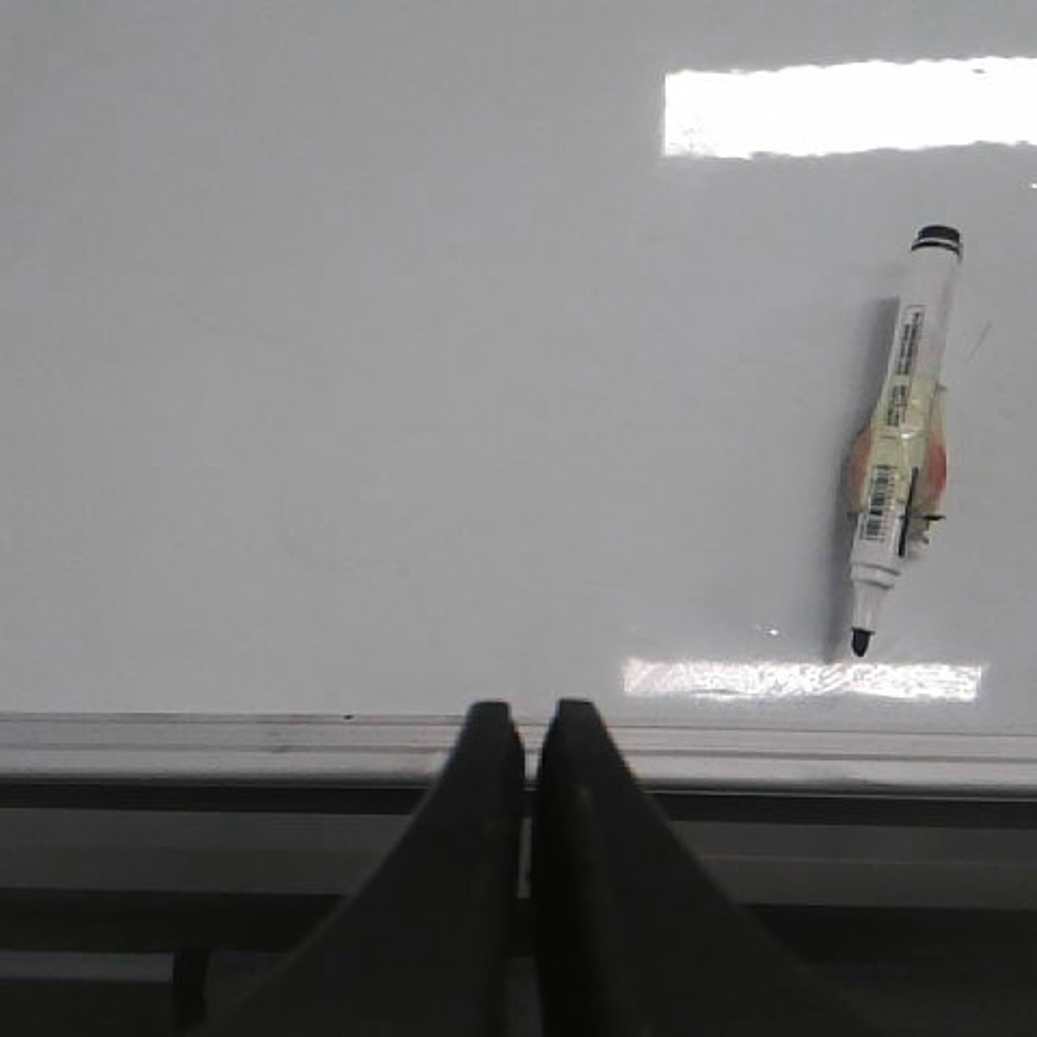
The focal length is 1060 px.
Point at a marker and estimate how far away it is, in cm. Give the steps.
Pixel: (899, 459)
Endpoints: (889, 588), (916, 237)
Apparent span = √((916 - 889)² + (588 - 237)²) = 352 px
Physical span ≈ 11.4 cm
Depth = focal length × physical span / apparent span = 1060 × 11.4 / 352 = 34.3 cm
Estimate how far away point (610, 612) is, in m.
0.33
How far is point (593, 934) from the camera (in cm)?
7.3
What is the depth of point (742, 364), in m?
0.35
